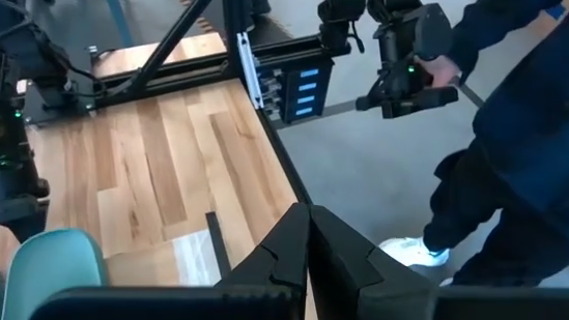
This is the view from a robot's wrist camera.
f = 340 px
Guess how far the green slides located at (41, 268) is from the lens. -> I'd estimate 31.0 cm.
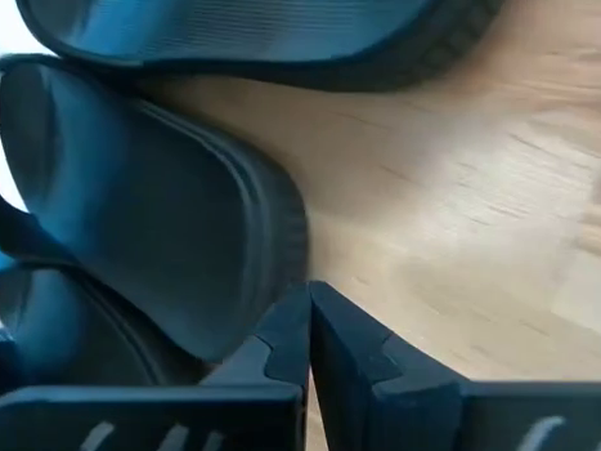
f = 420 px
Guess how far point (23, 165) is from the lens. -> I'd estimate 24.2 cm.
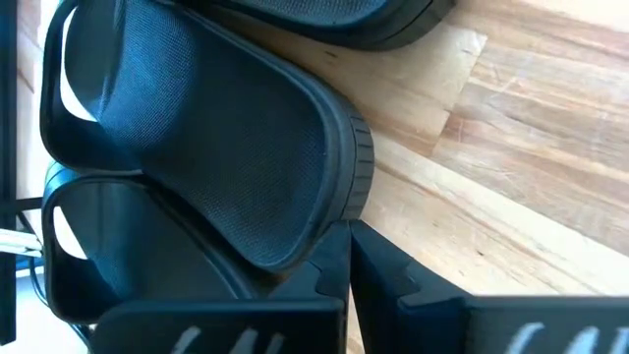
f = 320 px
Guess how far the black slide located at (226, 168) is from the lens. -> I'd estimate 14.6 cm.
